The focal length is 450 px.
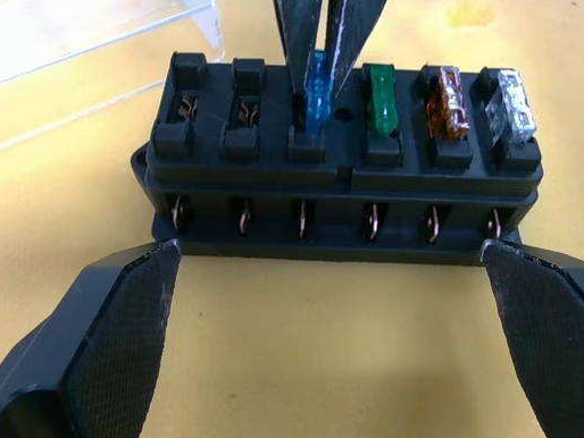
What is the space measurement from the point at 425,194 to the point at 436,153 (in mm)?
11

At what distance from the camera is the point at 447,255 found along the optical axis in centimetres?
11.4

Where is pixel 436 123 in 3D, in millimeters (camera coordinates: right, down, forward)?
(34, -22, 105)

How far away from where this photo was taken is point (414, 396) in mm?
101

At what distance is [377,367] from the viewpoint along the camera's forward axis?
105 mm

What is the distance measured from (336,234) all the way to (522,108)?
5.2cm

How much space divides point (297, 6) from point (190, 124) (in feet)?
0.11

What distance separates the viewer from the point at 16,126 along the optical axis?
14.4cm

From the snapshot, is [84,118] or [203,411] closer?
[203,411]

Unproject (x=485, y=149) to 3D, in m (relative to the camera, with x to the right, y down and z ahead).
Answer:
(0.046, -0.016, 0.105)

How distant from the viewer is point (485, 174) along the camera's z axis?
101 millimetres

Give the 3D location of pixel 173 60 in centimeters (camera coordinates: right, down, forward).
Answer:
(-3.0, -4.0, 11.2)

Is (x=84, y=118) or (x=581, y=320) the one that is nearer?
(x=581, y=320)

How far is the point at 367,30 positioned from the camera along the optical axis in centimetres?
9.3

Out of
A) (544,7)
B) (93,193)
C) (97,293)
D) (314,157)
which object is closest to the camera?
(97,293)

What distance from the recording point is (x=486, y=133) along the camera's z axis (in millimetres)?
108

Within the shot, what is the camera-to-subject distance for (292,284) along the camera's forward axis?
11.8cm

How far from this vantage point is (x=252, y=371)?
10.6cm

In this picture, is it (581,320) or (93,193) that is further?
(93,193)

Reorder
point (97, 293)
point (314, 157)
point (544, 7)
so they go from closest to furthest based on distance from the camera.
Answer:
1. point (97, 293)
2. point (314, 157)
3. point (544, 7)

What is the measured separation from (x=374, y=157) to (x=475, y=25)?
0.367 feet

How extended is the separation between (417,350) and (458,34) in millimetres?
126
